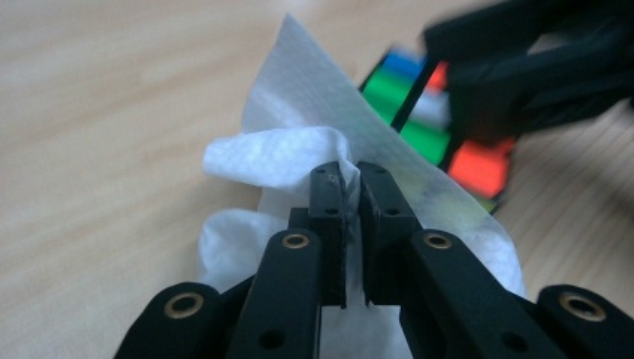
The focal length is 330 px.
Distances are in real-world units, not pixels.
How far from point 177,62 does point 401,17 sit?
184 mm

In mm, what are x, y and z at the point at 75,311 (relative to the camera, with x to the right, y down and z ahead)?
(-84, 46, 112)

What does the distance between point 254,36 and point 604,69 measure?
200 millimetres

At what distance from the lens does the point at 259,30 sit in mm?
232

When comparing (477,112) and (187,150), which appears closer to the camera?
(477,112)

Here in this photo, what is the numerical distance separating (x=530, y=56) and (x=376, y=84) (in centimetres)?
4.6

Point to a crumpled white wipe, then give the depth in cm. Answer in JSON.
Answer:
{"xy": [299, 150], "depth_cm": 9.7}

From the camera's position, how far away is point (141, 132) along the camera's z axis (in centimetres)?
16.3

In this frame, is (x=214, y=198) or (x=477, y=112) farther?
(x=214, y=198)

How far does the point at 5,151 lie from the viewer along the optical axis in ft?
0.481

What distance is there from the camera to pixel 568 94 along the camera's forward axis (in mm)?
85

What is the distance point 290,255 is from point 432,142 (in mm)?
58

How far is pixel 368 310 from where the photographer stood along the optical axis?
84 mm

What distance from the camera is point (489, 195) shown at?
9.1 centimetres

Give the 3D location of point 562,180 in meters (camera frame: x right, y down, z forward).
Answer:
(0.137, 0.000, 0.179)

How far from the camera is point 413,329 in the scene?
0.068 metres

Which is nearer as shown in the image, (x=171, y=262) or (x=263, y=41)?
(x=171, y=262)

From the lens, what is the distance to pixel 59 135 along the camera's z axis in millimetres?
156
